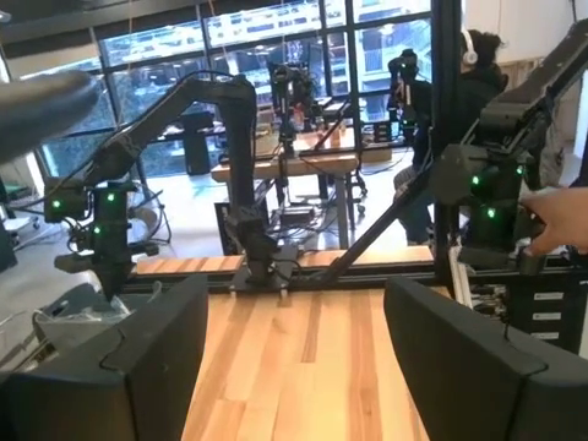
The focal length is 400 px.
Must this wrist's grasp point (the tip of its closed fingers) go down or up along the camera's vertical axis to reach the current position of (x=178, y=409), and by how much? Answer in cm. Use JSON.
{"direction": "down", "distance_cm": 1.8}

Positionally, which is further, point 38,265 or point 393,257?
point 38,265

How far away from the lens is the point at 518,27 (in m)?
3.868

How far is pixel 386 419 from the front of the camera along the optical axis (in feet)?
1.670

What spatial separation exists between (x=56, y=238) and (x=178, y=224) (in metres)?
1.284

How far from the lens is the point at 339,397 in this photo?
550 mm

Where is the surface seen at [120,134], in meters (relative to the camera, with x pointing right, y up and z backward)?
(-0.294, 0.146, -0.653)

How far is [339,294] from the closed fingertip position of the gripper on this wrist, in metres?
0.717

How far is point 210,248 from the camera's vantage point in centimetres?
327.6

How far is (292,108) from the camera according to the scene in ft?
8.244

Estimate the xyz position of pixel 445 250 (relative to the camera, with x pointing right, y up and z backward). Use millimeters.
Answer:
(285, -57, -771)

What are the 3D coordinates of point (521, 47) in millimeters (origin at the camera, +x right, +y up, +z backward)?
(2153, 1649, -3911)

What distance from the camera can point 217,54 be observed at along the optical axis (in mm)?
4335

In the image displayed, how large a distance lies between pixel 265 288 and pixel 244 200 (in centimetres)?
19.7

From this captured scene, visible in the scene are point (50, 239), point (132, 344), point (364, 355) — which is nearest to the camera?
point (132, 344)

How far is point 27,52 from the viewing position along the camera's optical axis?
453.5cm

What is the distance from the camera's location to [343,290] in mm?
824

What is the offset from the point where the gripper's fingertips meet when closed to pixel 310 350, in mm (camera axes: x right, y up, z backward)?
(24, -195, -545)

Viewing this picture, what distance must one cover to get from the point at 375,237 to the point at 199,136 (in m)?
3.787

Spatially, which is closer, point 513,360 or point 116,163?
point 513,360

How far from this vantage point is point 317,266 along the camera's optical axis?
89.4cm

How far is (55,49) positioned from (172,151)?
1957 millimetres

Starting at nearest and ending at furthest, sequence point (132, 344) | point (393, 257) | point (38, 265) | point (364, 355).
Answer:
point (132, 344) → point (364, 355) → point (393, 257) → point (38, 265)

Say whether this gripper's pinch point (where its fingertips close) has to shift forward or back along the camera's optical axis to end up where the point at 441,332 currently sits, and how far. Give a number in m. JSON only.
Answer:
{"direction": "back", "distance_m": 0.029}

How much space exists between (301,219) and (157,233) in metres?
1.407

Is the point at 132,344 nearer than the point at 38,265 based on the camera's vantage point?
Yes

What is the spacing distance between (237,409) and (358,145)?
6.348ft
